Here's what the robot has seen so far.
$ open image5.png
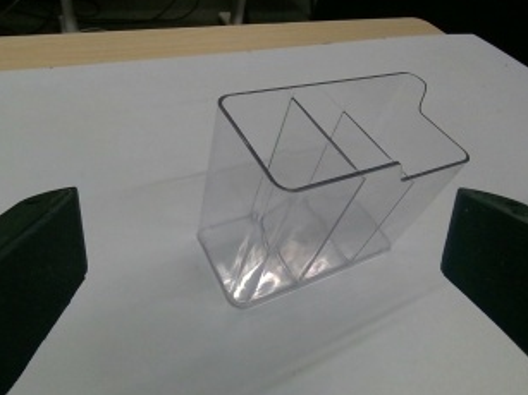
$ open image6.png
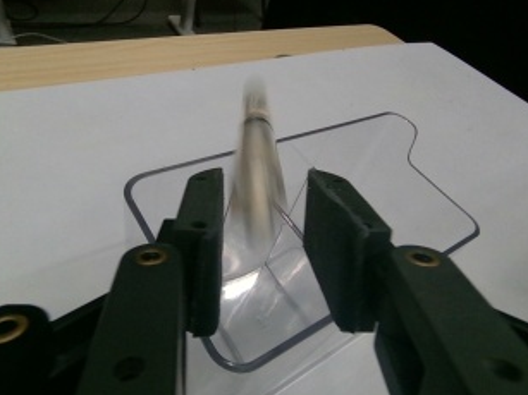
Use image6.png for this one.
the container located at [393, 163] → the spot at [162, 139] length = 16 centimetres
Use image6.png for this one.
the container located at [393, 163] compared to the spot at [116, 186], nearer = the container located at [393, 163]
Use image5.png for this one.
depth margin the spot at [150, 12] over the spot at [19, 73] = 139 centimetres
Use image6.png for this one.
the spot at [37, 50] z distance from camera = 33 centimetres
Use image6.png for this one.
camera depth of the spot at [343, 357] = 20 centimetres
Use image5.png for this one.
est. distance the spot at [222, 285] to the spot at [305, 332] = 5 centimetres
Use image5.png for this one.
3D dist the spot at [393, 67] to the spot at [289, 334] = 36 centimetres
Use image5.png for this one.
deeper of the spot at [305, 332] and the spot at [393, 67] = the spot at [393, 67]
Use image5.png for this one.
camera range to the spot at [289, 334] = 21 centimetres
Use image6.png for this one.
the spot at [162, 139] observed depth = 27 centimetres
